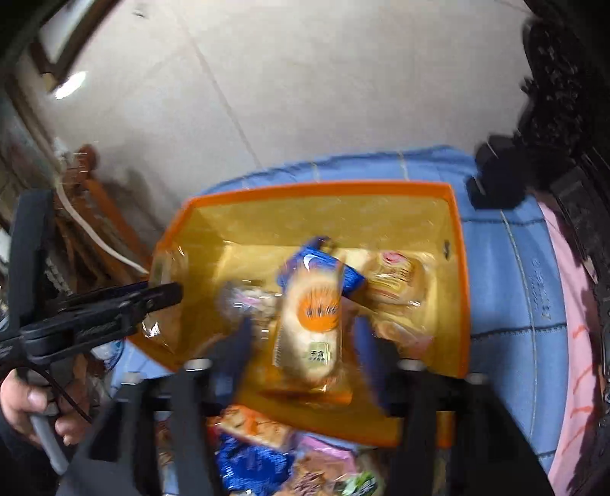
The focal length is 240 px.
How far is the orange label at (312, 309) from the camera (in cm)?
16.4
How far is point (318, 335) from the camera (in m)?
0.144
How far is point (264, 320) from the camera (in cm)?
26.2
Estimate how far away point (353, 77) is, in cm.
24.9
